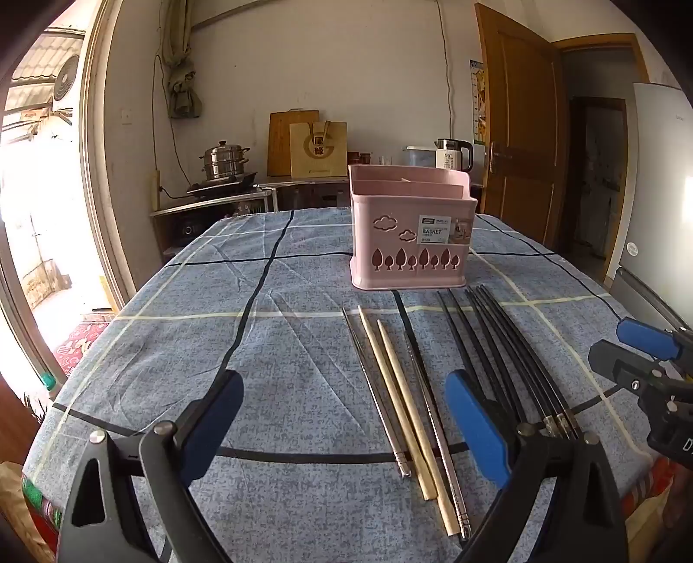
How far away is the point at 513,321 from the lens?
0.242m

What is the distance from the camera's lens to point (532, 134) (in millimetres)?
1063

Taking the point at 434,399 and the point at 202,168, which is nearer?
the point at 434,399

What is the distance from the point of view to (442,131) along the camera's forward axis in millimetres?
1433

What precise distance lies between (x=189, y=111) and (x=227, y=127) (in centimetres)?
30.8

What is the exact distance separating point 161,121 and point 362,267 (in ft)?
5.415

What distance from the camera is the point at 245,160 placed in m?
1.283

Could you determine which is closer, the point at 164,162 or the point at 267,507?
the point at 267,507

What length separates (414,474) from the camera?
0.124 m

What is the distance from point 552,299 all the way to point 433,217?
0.199 m

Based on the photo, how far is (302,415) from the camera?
6.49 inches

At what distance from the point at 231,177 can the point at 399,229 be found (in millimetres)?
1211

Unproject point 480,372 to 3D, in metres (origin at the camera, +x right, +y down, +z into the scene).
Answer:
(0.112, 0.061, 0.190)

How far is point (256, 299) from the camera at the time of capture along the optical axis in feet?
0.952

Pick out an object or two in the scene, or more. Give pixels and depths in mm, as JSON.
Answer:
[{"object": "tablecloth", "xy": [195, 329], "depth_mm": 246}, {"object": "steamer pot", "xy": [225, 163], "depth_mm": 1208}, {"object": "wooden door", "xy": [520, 130], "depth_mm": 1051}, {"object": "pink utensil basket", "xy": [412, 243], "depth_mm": 286}, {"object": "paper bag", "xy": [318, 150], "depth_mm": 1264}, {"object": "kettle", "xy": [453, 154], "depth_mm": 1124}]

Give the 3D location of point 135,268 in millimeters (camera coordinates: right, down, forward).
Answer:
(-1070, -153, 1067)

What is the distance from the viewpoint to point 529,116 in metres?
1.002

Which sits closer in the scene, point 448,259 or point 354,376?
point 354,376
